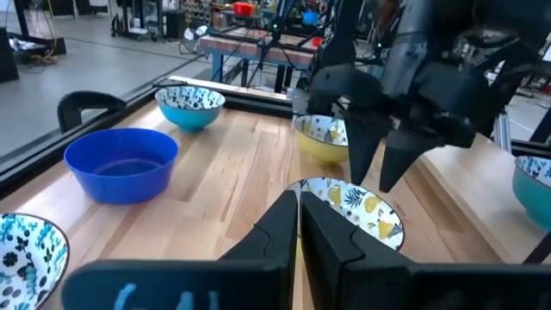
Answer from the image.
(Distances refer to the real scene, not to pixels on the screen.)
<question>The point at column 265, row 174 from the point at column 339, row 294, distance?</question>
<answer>0.347 metres</answer>
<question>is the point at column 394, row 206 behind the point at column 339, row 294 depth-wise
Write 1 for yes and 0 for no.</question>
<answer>1</answer>
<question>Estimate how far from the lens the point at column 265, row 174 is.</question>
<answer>0.409 metres</answer>
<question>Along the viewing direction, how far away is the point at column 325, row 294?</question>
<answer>0.073 metres</answer>
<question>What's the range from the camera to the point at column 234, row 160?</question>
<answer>0.430 metres</answer>
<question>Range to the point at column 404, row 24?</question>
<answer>0.269 metres</answer>
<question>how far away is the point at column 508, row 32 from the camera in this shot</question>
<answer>0.211 metres</answer>
